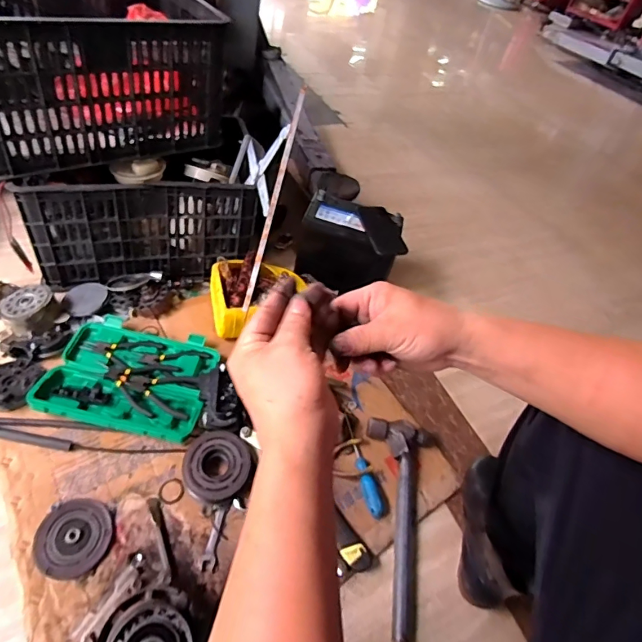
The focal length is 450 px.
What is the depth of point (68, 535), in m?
0.65
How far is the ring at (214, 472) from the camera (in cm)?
74.4
